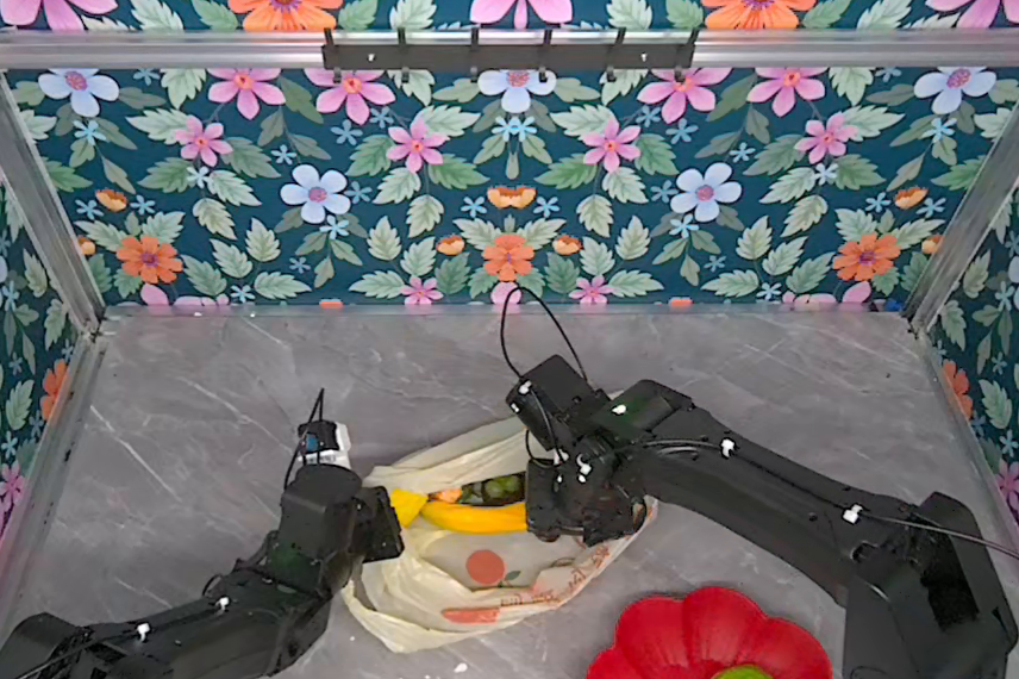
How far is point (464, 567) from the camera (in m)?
0.97
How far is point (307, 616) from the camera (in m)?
0.69
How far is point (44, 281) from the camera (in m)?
1.17
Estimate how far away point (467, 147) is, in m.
1.07
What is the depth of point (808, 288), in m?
1.25
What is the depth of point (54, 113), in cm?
103.0
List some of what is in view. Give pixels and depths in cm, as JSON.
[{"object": "black hook rail", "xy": [623, 53], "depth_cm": 93.5}]
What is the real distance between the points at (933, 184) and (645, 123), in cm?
38.7
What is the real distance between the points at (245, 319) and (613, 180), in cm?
54.0
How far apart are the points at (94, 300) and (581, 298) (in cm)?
69.9
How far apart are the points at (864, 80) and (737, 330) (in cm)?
36.7
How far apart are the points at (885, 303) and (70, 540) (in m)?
1.13
